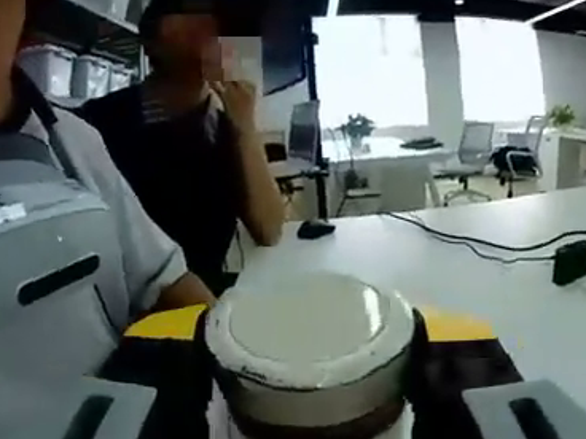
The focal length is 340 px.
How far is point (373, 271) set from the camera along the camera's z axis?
60.9 cm

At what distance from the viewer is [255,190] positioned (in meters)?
0.740

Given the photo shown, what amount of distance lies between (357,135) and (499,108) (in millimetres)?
2866

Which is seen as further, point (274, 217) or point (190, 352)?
point (274, 217)

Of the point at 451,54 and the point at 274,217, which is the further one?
the point at 451,54

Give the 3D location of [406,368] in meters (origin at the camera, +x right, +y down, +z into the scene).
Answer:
(0.031, 0.043, 0.084)

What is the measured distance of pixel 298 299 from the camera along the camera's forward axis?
10.1 cm

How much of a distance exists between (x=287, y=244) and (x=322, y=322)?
0.699 m

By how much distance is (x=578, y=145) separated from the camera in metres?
2.682

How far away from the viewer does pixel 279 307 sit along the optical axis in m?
0.098

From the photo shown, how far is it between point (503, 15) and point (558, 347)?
19.280ft

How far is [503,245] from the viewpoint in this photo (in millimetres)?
605

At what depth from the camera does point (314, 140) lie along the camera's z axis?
1.197 m

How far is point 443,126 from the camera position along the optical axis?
14.894ft

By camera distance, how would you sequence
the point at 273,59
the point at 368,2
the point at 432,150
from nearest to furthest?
1. the point at 273,59
2. the point at 432,150
3. the point at 368,2

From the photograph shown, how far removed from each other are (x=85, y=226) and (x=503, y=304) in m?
0.542

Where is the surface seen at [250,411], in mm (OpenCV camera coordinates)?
(-12, 53, 80)

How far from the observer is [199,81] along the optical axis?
64.9 cm

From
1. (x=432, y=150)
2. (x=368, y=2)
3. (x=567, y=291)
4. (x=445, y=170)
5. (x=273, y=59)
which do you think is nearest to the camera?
(x=567, y=291)

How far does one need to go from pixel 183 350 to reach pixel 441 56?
540.9cm

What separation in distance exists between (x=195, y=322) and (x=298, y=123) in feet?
4.354

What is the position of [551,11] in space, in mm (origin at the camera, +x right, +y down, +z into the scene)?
(4226, -3139, 3409)

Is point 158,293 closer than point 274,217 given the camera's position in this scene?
Yes
